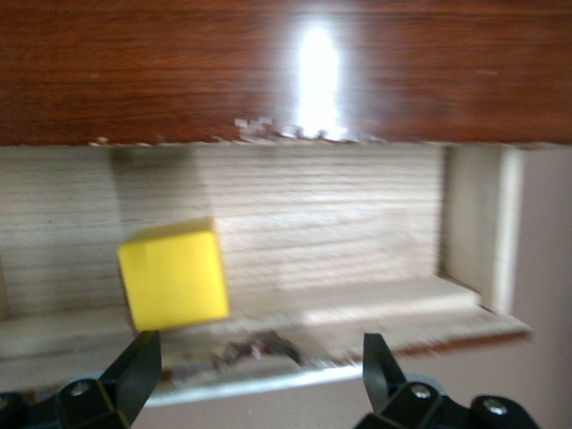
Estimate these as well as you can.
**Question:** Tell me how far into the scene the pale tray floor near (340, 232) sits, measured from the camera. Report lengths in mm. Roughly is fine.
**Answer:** 247 millimetres

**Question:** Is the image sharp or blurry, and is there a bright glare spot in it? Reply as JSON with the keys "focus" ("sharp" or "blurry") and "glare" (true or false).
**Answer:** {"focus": "blurry", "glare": true}

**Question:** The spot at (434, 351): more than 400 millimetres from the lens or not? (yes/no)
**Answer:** no

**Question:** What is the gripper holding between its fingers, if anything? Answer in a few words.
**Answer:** Nothing, it's empty.

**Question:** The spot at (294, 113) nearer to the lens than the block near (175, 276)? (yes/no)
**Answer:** yes

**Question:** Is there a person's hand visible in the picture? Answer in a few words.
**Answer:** No, there isn't.

